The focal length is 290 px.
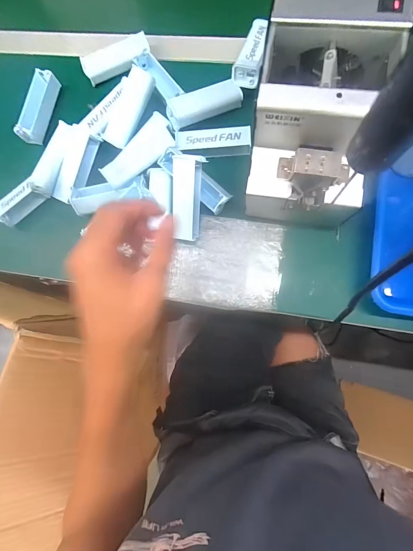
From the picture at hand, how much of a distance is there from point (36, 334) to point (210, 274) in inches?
8.35

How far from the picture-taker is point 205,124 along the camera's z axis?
1.330 feet

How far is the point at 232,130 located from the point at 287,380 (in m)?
0.41

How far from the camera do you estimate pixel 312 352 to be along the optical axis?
1.744 ft

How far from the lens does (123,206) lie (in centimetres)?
23.9

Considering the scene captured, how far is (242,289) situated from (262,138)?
180 mm

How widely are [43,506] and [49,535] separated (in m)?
0.04

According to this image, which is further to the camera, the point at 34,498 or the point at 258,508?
the point at 34,498

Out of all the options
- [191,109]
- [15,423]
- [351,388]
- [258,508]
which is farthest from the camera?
[351,388]

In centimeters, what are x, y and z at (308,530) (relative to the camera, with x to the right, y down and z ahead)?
(7.7, 19.3, 22.3)

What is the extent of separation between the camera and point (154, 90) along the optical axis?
40.7 cm

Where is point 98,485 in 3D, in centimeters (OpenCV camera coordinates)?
(-10.4, 20.2, 28.4)

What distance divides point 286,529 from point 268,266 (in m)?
0.26

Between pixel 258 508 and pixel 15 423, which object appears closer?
pixel 258 508

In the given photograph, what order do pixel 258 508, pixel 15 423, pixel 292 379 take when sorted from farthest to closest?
pixel 292 379 > pixel 15 423 > pixel 258 508

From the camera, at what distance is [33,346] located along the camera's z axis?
31.4 centimetres

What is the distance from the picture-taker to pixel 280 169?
1.046 feet

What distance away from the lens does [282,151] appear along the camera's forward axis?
0.32 meters

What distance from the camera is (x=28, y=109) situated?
420mm

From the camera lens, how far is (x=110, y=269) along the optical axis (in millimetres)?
223

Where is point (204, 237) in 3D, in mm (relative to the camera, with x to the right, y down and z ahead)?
(-3, -51, 399)

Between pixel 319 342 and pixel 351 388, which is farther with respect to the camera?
pixel 351 388

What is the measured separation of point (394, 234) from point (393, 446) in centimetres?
70.2
